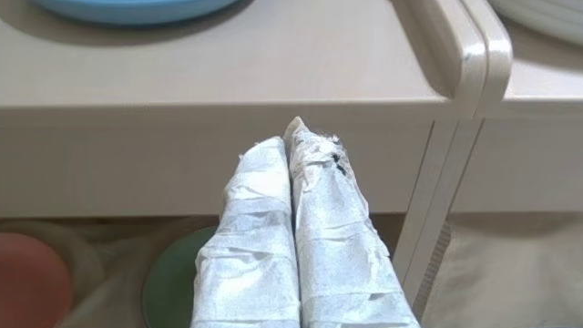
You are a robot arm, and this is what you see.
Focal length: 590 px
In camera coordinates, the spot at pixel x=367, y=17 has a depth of 398 millimeters.
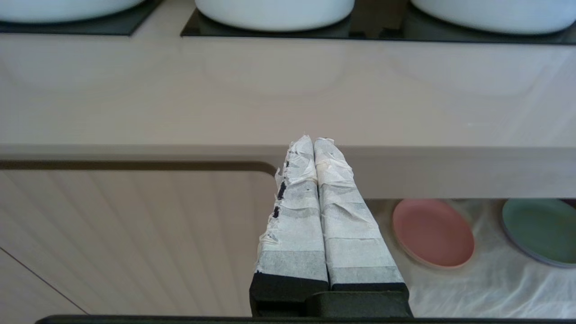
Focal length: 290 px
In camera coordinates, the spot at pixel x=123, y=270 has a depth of 468 millimeters.
